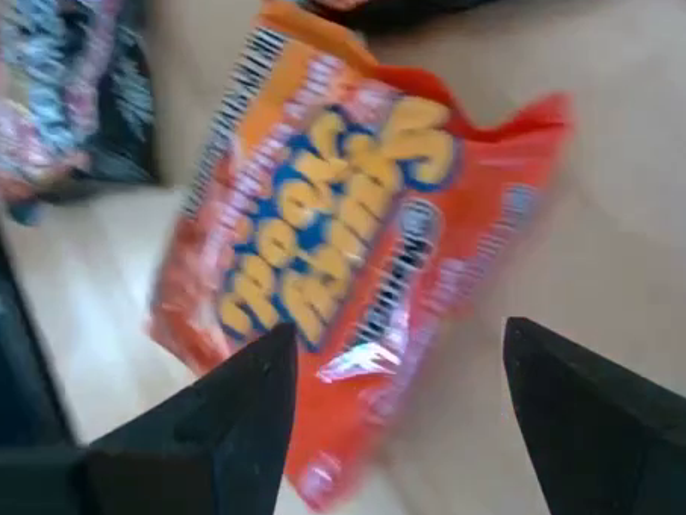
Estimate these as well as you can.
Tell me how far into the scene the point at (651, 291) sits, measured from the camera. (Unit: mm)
127 mm.
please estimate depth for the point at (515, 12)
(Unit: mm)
150 mm.
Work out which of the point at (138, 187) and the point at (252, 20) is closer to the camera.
The point at (252, 20).
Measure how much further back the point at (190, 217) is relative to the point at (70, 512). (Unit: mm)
138 mm.
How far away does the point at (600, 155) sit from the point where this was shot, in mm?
135 mm.
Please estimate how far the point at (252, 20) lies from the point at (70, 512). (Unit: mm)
213 mm.
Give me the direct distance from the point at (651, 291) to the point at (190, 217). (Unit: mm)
145 mm.
